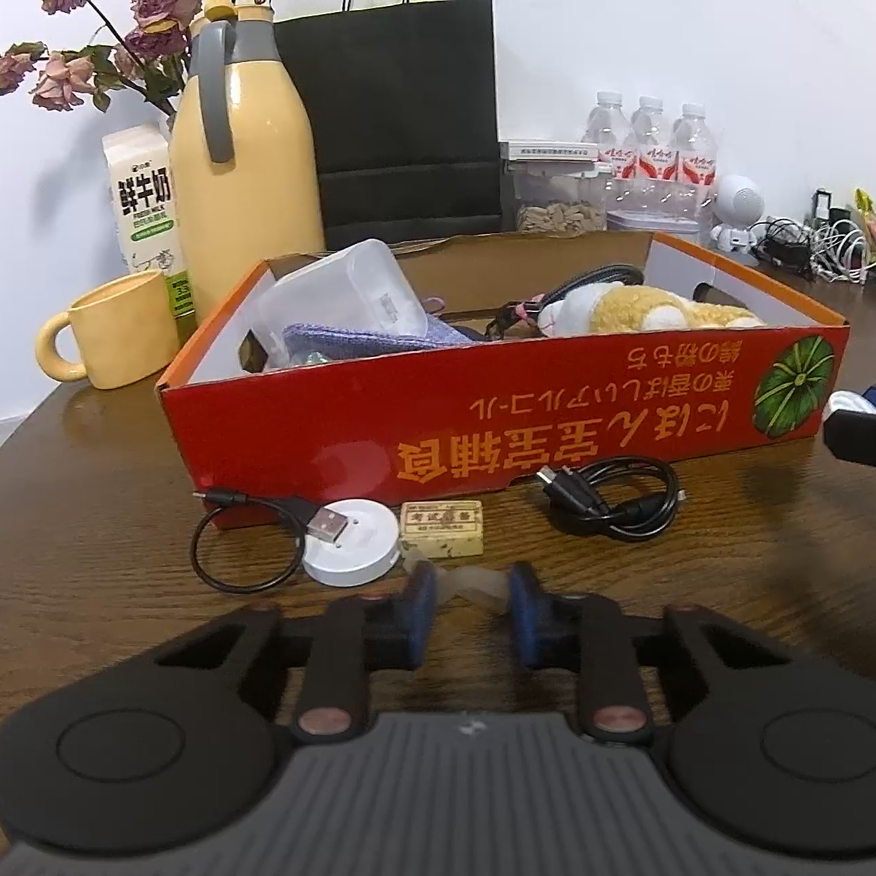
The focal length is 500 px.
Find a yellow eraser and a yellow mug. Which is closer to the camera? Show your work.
Yellow eraser: at (442, 529), depth ≈ 18.3 cm
Yellow mug: at (110, 330), depth ≈ 31.4 cm
Comparison: 18.3 < 31.4
Answer: yellow eraser
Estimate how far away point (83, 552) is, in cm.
18.7
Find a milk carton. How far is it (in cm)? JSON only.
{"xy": [144, 202], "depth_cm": 39.9}
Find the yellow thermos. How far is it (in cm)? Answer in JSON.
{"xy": [244, 155], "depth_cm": 32.8}
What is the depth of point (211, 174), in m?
0.327
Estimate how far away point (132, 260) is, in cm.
41.8
